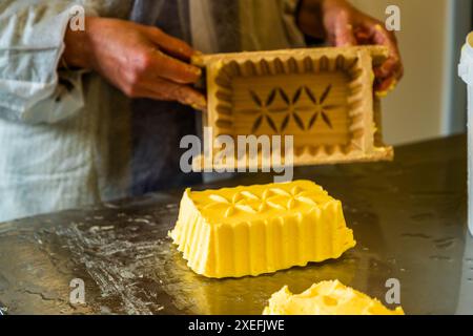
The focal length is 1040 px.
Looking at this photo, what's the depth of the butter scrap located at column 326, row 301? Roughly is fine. approx. 78 centimeters
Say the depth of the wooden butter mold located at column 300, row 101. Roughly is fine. approx. 106 centimeters
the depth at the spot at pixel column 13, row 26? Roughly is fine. approx. 103 centimeters
